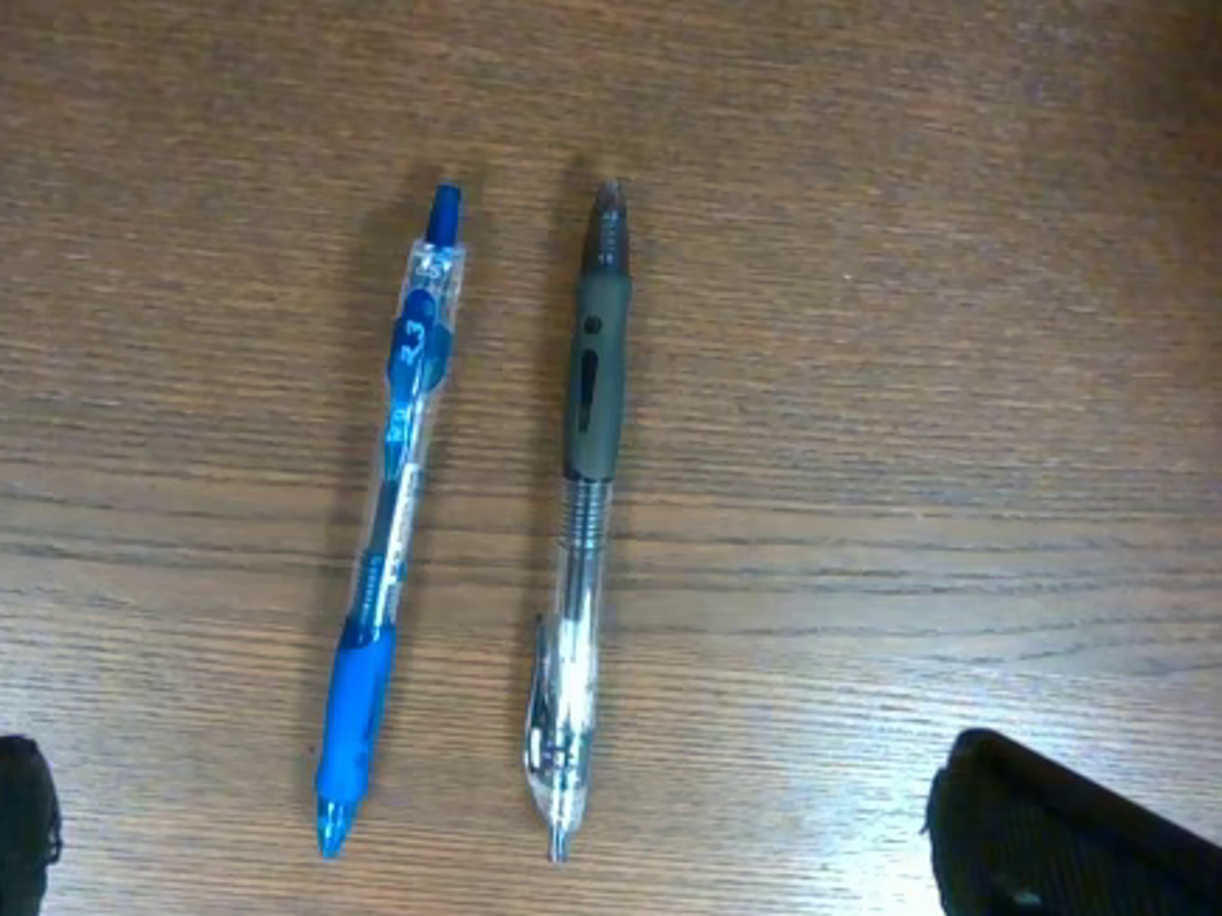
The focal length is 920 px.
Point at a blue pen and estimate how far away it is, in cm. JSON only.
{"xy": [436, 257], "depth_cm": 17.0}
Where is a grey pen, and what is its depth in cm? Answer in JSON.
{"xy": [563, 698], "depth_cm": 19.2}
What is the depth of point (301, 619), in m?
0.195
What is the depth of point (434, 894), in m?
0.211
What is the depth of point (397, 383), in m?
0.173
